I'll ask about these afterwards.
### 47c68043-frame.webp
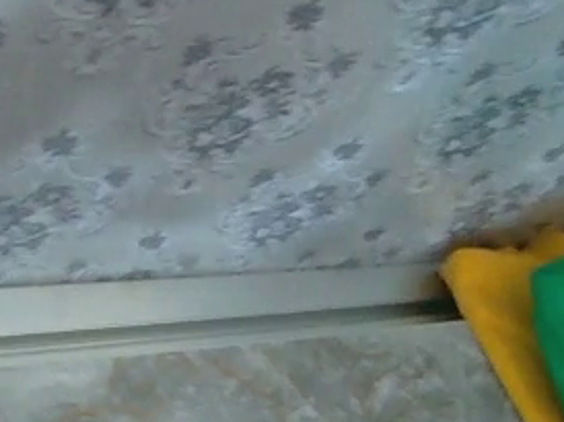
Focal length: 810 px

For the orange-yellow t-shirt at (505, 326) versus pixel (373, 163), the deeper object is the orange-yellow t-shirt at (505, 326).
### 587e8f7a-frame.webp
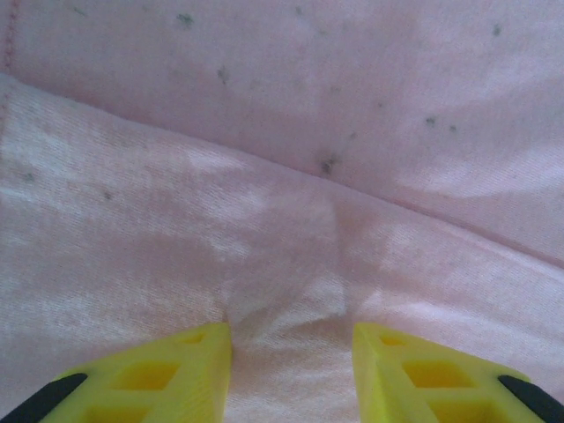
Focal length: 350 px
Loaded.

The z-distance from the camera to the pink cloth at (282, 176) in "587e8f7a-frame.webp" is 0.09 m.
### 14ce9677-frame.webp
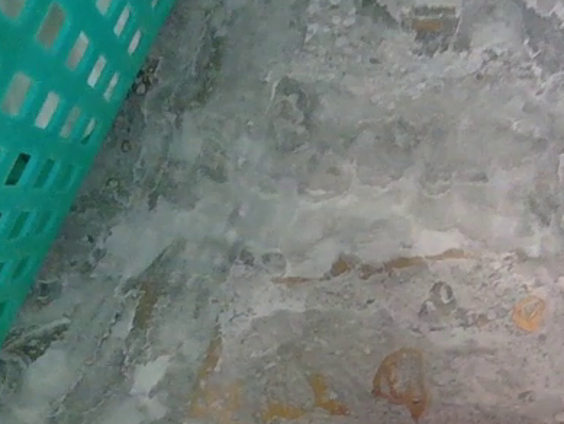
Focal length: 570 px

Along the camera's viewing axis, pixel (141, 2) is 0.12 m out.
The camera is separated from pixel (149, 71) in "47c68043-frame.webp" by 0.24 m.
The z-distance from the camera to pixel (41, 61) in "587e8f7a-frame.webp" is 0.08 m.
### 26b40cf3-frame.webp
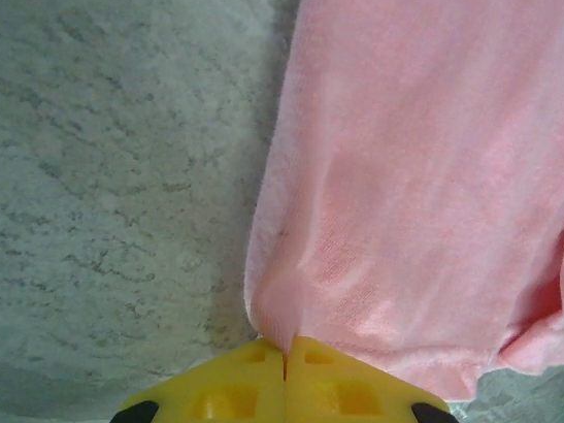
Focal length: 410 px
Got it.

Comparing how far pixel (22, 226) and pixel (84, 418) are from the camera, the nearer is pixel (22, 226).
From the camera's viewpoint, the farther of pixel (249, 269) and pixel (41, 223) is pixel (249, 269).
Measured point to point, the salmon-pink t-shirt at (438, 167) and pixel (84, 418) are 0.10 m apart.
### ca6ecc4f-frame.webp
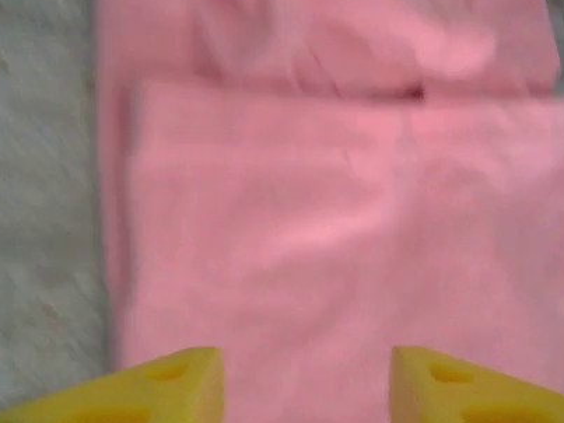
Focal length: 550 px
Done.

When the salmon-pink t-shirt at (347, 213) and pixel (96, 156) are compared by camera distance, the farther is the salmon-pink t-shirt at (347, 213).
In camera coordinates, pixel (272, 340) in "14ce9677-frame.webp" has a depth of 0.14 m.
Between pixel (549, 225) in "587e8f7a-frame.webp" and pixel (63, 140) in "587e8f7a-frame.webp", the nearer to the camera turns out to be pixel (63, 140) in "587e8f7a-frame.webp".
